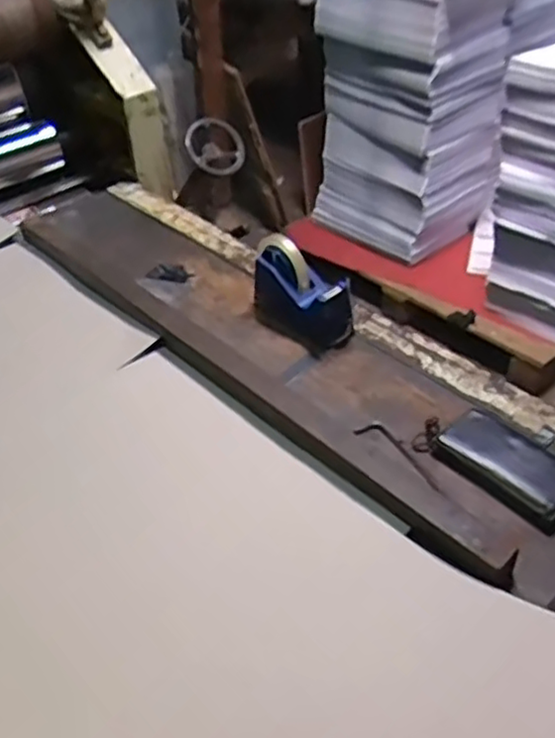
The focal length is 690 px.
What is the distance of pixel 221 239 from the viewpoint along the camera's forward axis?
4.076ft

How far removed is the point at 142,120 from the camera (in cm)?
137.7

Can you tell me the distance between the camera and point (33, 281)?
3.848 feet

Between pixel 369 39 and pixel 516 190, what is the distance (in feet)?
2.252

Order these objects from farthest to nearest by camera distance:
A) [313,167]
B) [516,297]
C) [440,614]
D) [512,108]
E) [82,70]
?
[313,167] > [516,297] > [512,108] > [82,70] > [440,614]

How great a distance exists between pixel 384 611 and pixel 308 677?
0.332 ft

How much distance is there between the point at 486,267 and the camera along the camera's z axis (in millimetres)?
2415

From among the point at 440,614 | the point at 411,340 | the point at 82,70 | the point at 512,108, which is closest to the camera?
the point at 440,614

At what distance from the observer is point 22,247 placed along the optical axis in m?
1.235

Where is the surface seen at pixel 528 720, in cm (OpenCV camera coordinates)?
(21.9, 30.6, 61.0)

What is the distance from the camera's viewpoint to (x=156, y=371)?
3.077ft

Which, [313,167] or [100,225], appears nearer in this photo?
[100,225]

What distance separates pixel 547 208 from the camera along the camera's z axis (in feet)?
6.457

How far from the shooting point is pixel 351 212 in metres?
2.663

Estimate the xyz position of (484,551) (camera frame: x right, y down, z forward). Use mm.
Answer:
(199, 175, 672)

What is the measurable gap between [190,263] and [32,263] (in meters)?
0.283

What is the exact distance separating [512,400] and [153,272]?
1.982 ft

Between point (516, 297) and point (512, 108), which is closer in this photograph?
point (512, 108)

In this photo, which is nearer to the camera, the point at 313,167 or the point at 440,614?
the point at 440,614

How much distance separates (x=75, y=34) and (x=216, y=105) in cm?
142.8

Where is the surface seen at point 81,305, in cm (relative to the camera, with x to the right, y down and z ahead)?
(-31.4, -10.2, 110.6)

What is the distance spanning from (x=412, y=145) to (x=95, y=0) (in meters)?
1.273

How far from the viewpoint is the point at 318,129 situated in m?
2.676
